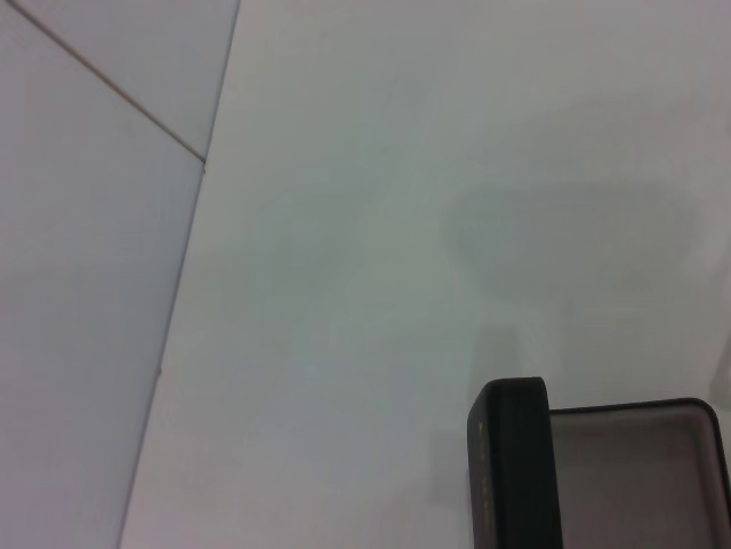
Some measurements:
1. Could you figure out which of the surface at column 279, row 342 and the surface at column 658, row 100 is farther away?
the surface at column 279, row 342
2. Can you tell how far the surface at column 315, row 303 is from the camera? Round it. Write numbers in words.
thirty-eight centimetres
3. Distance of the surface at column 427, row 227 from the lens? Round it. Write numbers in words.
thirty-six centimetres
4. Depth reading at the surface at column 33, row 439? Round it. Write numbers in words.
thirty-three centimetres
5. The surface at column 83, row 230 — depth? Round it. Write numbers in words.
thirty-six centimetres
